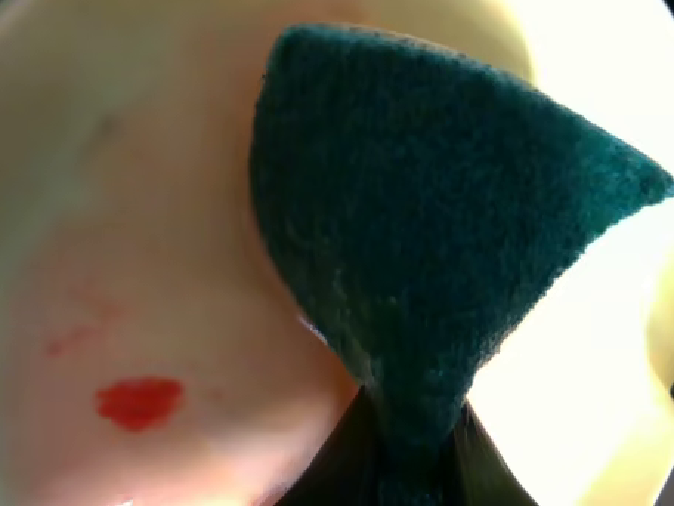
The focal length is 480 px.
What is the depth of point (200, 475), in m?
0.10
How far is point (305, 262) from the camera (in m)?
0.09
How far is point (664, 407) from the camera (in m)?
0.15
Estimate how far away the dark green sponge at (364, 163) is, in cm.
8.2
